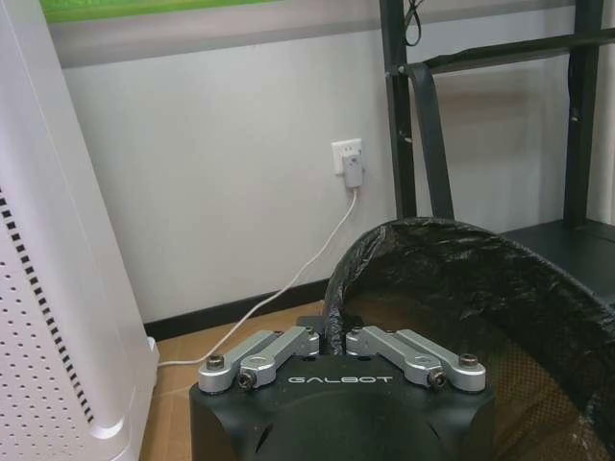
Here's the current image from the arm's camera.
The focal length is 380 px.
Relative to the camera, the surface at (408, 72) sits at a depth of 30 in.
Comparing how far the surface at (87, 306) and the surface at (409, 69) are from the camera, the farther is the surface at (409, 69).
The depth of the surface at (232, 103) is 35 in.
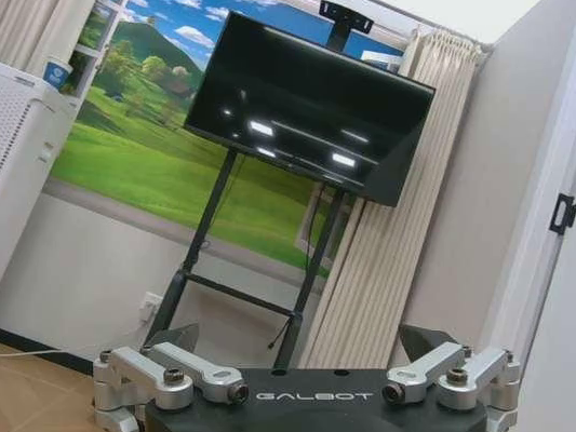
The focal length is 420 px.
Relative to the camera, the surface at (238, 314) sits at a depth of 75 in.
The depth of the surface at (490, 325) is 50 in.
